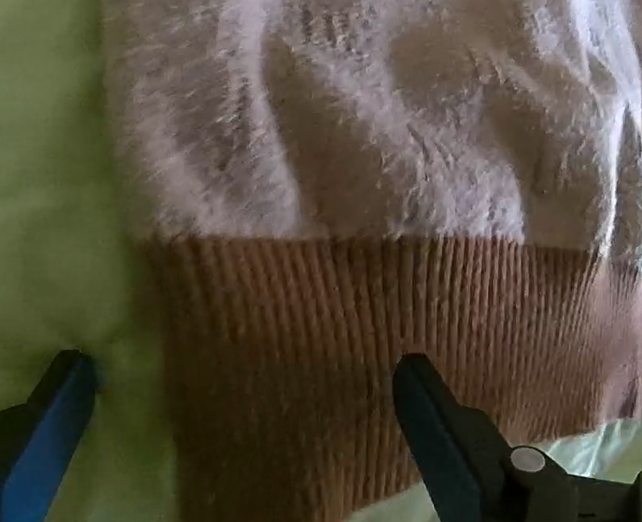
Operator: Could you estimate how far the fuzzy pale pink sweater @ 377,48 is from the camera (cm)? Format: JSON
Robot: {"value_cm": 15.7}
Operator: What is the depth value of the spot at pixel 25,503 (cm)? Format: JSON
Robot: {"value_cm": 6.9}
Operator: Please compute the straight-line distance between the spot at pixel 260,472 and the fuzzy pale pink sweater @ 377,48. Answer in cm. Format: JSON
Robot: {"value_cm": 13.7}
